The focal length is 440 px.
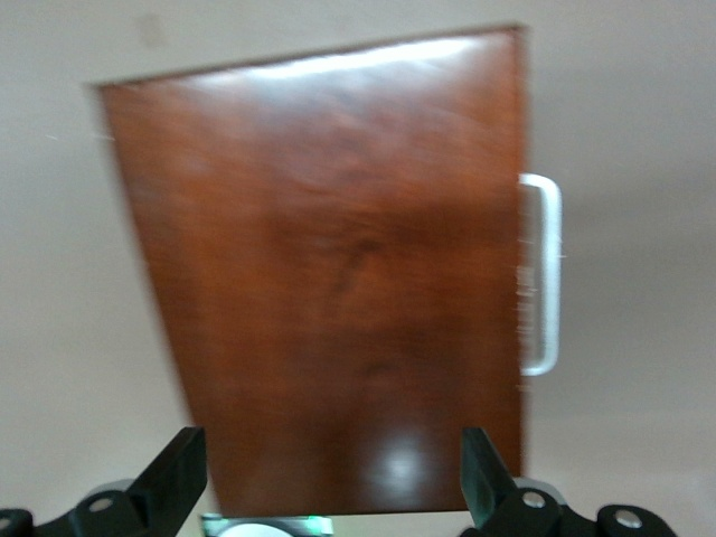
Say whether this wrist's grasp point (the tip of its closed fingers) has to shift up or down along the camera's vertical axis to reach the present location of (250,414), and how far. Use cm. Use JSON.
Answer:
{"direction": "down", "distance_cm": 4.5}

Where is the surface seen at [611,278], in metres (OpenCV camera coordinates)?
(0.284, 0.005, 0.489)

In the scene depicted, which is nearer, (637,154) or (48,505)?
(637,154)

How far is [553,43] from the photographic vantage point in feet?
1.369

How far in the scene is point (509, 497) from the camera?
4.24 inches

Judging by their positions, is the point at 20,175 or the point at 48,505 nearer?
the point at 20,175

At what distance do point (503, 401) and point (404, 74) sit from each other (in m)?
0.228

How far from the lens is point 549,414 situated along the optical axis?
0.552 m

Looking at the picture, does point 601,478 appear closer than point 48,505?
Yes

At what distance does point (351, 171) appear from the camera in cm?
26.6

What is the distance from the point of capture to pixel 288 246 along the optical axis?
0.284 meters

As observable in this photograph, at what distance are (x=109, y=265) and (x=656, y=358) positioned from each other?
672 mm

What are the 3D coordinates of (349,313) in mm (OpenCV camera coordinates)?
(-8, 28, 296)

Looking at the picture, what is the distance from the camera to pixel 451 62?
0.243 meters

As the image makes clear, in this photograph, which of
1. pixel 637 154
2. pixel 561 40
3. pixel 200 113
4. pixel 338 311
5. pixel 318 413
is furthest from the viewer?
pixel 637 154

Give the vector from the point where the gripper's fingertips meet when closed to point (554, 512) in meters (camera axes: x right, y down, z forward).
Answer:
(0.055, -0.007, -0.065)

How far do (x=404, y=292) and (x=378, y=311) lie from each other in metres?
0.022

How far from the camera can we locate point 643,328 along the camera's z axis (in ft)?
1.656

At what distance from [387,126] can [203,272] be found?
15.5cm

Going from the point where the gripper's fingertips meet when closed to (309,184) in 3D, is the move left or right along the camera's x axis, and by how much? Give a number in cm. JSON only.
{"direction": "left", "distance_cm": 2.2}

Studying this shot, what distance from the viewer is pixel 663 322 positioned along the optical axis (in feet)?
1.644

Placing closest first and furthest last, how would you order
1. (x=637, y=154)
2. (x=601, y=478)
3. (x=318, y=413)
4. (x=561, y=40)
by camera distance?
(x=318, y=413)
(x=561, y=40)
(x=637, y=154)
(x=601, y=478)

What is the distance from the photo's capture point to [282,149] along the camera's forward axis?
26.4 centimetres

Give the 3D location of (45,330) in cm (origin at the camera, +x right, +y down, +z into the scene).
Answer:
(-41.3, 7.5, 56.1)

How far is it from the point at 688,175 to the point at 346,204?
1.299 ft

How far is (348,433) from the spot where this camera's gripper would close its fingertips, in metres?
0.175

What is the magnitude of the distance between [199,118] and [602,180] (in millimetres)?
403
